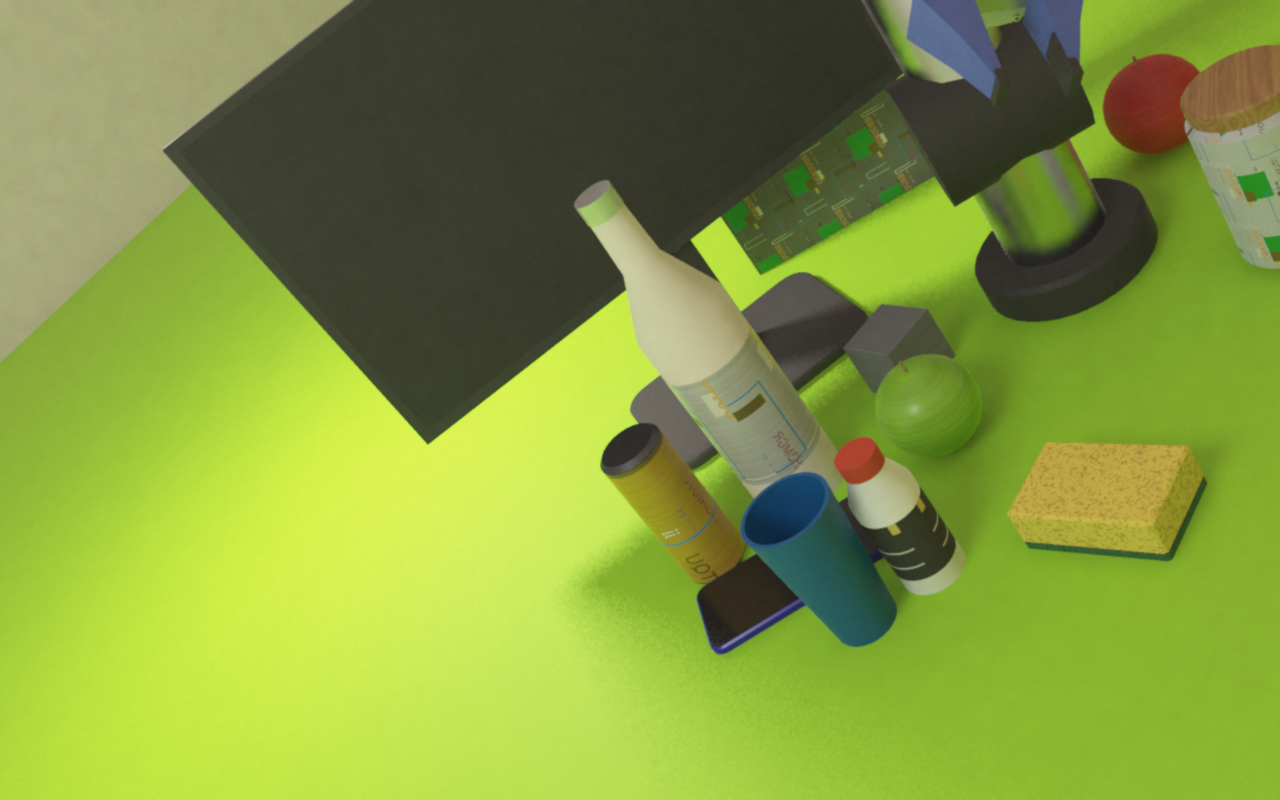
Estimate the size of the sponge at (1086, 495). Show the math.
Real size ≈ 10.7 cm
Edges: (1020, 489), (1197, 505)
Size in pixels = √((1197 − 1020)² + (505 − 489)²) = 178 px
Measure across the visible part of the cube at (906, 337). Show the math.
Real size ≈ 7.2 cm
Edges: (856, 368), (934, 321)
Size in pixels = √((934 − 856)² + (368 − 321)²) = 91 px
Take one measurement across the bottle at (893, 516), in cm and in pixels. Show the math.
Real size ≈ 4.5 cm
Edges: (869, 534), (925, 495)
Size in pixels = √((925 − 869)² + (534 − 495)²) = 68 px
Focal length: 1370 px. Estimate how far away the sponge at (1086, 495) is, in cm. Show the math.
Depth = focal length × real size ÷ size in pixels = 1370 × 10.7 ÷ 178 = 82.4 cm
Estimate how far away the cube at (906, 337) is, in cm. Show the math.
Depth = focal length × real size ÷ size in pixels = 1370 × 7.2 ÷ 91 = 108.4 cm
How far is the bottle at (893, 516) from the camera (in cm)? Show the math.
Depth = focal length × real size ÷ size in pixels = 1370 × 4.5 ÷ 68 = 90.7 cm
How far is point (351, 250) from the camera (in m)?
1.11
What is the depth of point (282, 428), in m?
1.85
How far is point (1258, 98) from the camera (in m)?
0.88
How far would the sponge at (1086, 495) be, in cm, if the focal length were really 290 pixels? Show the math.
Depth = focal length × real size ÷ size in pixels = 290 × 10.7 ÷ 178 = 17.4 cm
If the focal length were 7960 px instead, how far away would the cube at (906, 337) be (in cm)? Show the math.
Depth = focal length × real size ÷ size in pixels = 7960 × 7.2 ÷ 91 = 629.8 cm
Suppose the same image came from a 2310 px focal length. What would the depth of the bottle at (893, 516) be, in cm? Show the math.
Depth = focal length × real size ÷ size in pixels = 2310 × 4.5 ÷ 68 = 152.9 cm
